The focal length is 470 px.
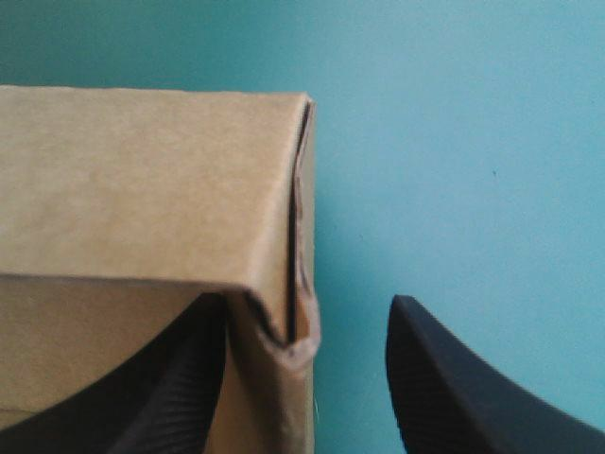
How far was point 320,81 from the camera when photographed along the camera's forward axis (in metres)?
0.269

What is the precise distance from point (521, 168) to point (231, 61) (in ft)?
0.571

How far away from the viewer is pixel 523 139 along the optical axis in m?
0.259

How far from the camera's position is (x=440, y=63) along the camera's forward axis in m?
0.265

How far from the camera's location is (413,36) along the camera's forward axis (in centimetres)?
26.8

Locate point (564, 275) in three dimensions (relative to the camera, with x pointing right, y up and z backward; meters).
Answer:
(0.140, -0.037, -0.250)

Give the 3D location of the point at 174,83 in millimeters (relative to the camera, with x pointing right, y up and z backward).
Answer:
(-74, 71, -274)

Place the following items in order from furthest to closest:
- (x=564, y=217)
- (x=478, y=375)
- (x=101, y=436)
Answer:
(x=564, y=217), (x=478, y=375), (x=101, y=436)

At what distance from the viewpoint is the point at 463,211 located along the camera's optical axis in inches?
10.10

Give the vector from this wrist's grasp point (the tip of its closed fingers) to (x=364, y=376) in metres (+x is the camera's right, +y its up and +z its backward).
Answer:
(0.032, -0.060, -0.128)

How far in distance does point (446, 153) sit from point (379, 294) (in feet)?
0.284

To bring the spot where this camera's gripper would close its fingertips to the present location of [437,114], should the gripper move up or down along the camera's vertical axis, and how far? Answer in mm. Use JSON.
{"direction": "up", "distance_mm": 83}

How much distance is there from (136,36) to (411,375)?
10.05 inches

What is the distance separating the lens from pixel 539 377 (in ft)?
0.804

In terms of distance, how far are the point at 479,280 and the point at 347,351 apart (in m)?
0.081

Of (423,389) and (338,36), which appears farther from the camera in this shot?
(338,36)

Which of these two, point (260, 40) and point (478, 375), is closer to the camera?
point (478, 375)

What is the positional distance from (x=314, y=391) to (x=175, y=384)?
0.610 feet

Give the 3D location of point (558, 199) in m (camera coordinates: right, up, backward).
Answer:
(0.138, 0.003, -0.254)

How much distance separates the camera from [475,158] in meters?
0.259

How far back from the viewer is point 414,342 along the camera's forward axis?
0.321 feet

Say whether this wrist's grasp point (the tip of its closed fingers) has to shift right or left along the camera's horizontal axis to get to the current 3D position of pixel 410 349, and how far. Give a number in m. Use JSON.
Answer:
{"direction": "right", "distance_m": 0.022}

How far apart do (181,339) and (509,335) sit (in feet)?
0.686

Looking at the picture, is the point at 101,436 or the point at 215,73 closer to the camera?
the point at 101,436

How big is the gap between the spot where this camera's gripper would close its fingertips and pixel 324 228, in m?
0.139

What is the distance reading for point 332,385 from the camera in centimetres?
25.1

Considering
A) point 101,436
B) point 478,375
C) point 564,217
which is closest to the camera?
point 101,436
